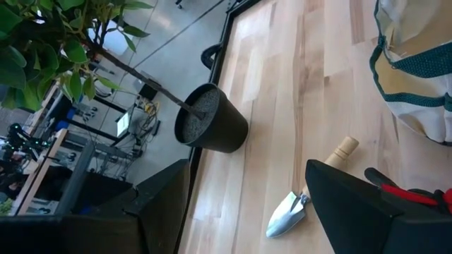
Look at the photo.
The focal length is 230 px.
Prompt: Along the gripper's pointing direction, would the wooden-handled trowel at (289, 216) lie beyond a 8 cm advance? Reply YES or NO.
Response: YES

Prompt: how much to nudge the hand left or right for the wooden-handled trowel at (289, 216)
(Unit: cm)
Response: 7.3 cm right

